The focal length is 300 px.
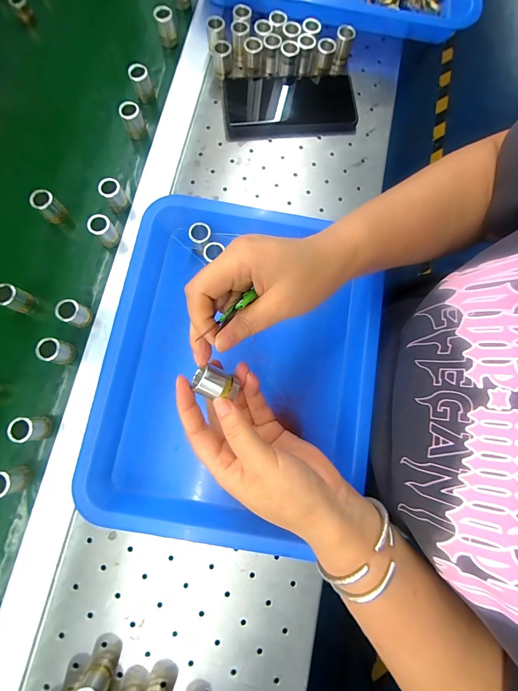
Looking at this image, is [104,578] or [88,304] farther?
[88,304]

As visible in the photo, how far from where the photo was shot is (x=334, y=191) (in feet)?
1.189

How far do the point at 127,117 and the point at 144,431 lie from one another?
0.354 m

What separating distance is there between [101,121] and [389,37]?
39.9cm

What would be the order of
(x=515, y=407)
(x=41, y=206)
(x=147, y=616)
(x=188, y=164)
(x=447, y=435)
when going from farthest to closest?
(x=188, y=164)
(x=41, y=206)
(x=147, y=616)
(x=447, y=435)
(x=515, y=407)

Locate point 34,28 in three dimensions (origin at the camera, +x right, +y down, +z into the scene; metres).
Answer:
(-0.304, -0.430, 0.410)

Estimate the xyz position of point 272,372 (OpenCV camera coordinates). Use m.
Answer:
(0.014, 0.028, 0.314)

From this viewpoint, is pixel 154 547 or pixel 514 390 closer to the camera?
pixel 514 390

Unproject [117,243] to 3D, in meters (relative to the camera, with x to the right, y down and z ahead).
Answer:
(-0.163, -0.117, 0.347)

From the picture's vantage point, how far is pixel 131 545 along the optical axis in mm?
287

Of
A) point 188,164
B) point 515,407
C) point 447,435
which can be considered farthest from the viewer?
point 188,164

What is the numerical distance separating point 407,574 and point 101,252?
0.409 m

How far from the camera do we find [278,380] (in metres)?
0.313

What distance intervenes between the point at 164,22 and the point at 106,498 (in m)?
0.546

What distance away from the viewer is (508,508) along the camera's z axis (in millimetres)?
165

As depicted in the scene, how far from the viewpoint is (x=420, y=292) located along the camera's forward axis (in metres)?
0.403

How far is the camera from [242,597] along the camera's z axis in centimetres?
28.4

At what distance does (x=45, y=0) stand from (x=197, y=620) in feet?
2.556

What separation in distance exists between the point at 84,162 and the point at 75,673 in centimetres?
52.6

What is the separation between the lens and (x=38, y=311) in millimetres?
347

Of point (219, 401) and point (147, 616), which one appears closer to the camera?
point (219, 401)

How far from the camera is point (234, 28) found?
36.7 centimetres

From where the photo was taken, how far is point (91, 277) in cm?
34.1
